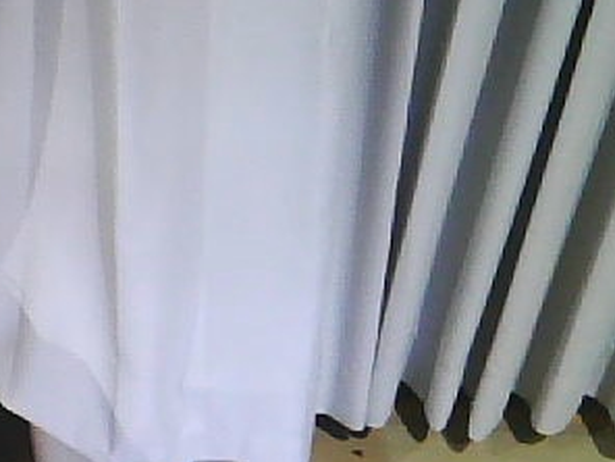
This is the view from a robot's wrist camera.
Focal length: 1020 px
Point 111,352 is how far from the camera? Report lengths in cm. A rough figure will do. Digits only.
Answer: 115
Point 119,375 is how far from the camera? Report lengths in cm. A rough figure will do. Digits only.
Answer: 115
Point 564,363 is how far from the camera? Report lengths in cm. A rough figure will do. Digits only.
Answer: 144
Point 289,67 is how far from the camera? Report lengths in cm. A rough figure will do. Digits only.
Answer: 106
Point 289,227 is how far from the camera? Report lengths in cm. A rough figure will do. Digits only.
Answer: 114
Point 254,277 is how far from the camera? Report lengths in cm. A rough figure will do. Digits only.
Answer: 116
